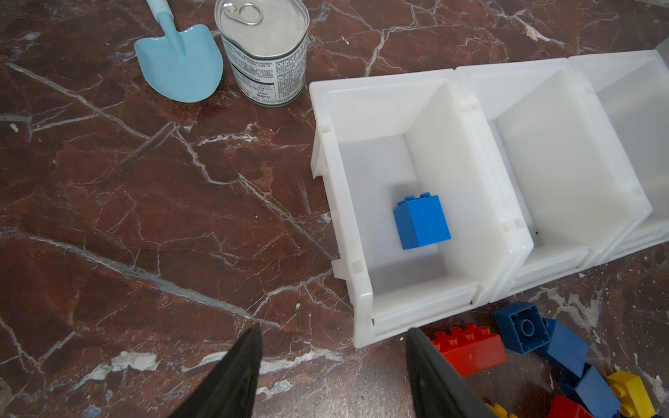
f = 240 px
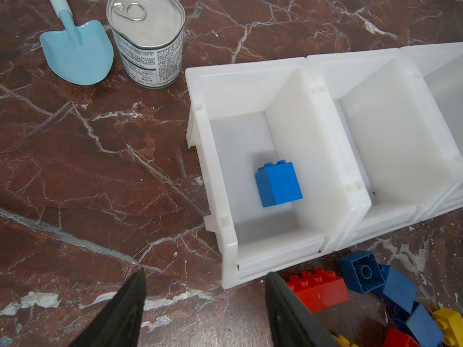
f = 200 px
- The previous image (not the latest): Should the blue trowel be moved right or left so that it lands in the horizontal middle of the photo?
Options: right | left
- right
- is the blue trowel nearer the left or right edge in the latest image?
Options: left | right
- left
